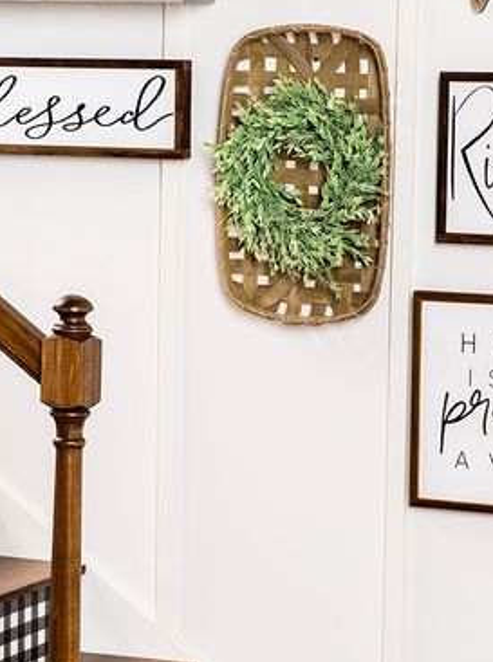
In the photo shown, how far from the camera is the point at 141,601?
160 inches

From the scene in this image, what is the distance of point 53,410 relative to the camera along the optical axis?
10.2ft

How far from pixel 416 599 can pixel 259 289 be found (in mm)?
691

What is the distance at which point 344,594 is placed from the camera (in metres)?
3.90

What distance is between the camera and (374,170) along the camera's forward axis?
377cm

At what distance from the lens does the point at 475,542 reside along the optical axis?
12.4 feet

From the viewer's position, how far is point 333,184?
3.79 m

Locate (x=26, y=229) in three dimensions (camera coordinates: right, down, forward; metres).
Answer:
(-0.47, -0.21, 4.08)

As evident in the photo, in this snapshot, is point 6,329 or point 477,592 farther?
point 477,592

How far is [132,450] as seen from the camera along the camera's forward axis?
4.03 m

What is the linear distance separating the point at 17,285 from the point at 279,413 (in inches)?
25.0

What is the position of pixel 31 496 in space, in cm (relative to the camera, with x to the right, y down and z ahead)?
(-46, 36, 414)

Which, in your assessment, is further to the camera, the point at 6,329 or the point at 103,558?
the point at 103,558

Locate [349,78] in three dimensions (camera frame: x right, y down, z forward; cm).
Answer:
(20, -50, 381)

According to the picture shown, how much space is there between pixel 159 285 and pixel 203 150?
0.29m

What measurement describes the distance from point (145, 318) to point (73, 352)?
911mm

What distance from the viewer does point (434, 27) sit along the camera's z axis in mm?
3749

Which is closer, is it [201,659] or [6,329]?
[6,329]

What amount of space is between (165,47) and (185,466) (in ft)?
2.82

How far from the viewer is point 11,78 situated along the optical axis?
402cm

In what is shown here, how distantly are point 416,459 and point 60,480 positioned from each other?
3.08 feet
